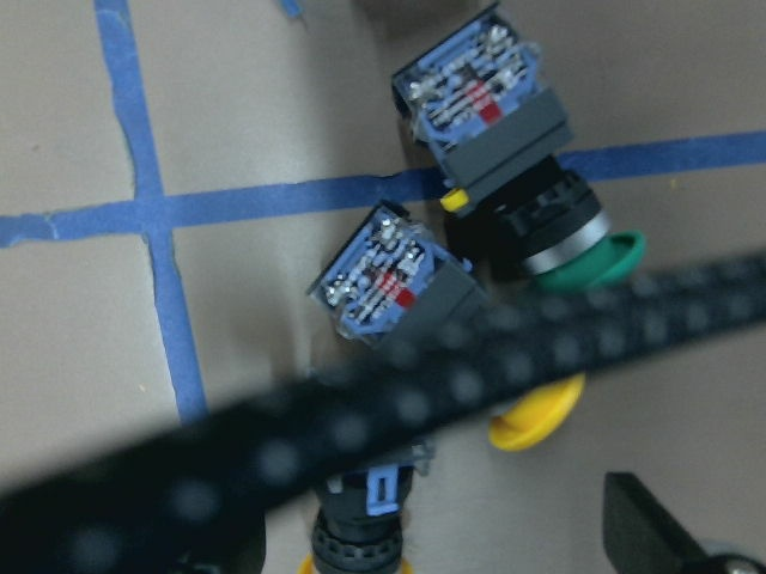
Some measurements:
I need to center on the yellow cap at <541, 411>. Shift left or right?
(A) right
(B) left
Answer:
(A) right
